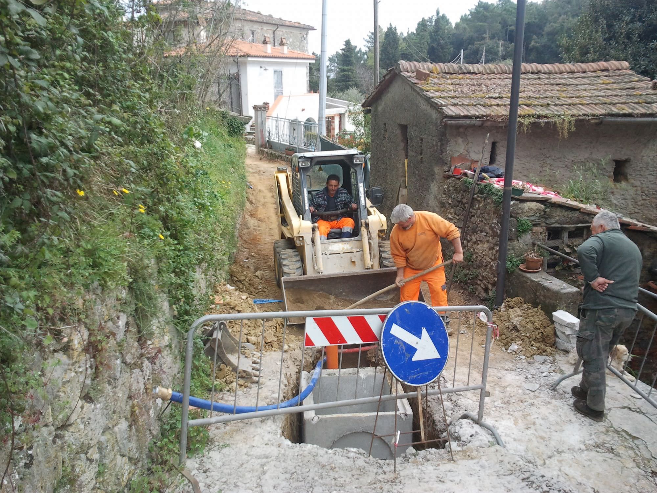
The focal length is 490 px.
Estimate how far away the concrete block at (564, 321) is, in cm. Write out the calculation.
Edge pixels: (552, 313), (579, 323)
Actual size ≈ 34.6 cm
Size in the image = sqrt((579 - 552)^2 + (323 - 313)^2) = 29 px
Depth = focal length * actual size / size in the image = 490 * 34.6 / 29 = 584.6 cm
